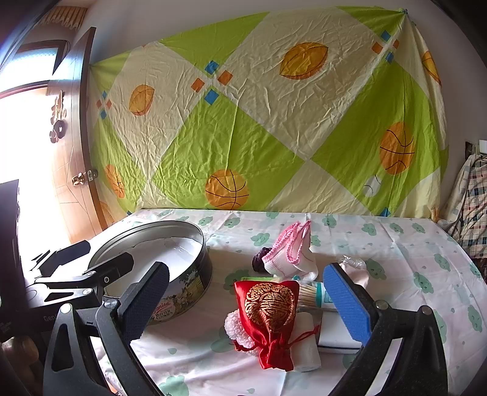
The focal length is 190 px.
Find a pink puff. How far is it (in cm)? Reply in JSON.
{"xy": [236, 329], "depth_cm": 19.3}
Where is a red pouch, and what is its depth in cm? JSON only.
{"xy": [269, 317], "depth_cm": 17.9}
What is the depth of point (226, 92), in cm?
45.7
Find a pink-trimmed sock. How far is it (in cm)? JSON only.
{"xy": [291, 254], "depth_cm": 27.2}
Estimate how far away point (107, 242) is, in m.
0.355
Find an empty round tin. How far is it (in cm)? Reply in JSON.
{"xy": [186, 276], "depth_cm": 25.5}
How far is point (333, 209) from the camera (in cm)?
54.0
